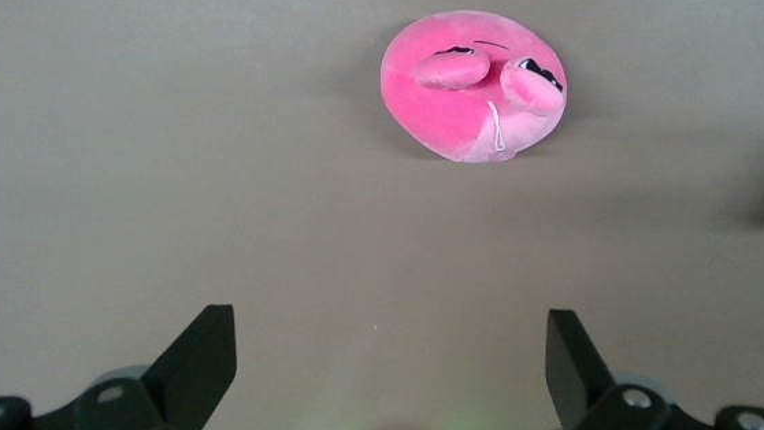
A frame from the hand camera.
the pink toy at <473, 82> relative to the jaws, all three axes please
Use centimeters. right by 5.0cm, up by 8.7cm and forward by 27.9cm
